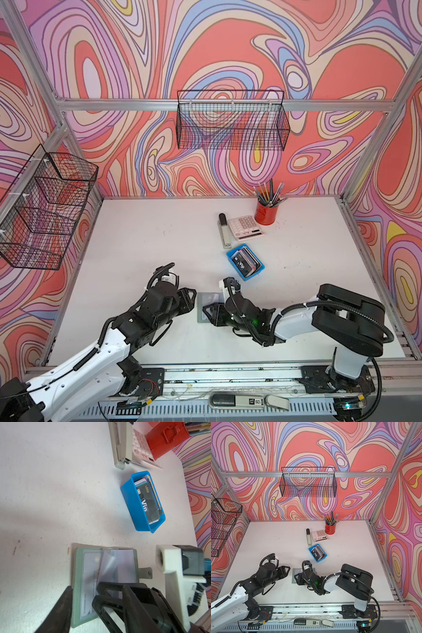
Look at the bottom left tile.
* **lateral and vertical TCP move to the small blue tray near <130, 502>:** Right 7.9 cm, up 0.9 cm.
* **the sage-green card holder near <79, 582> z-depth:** 17.5 cm.
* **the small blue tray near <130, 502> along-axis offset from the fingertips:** 21.0 cm.
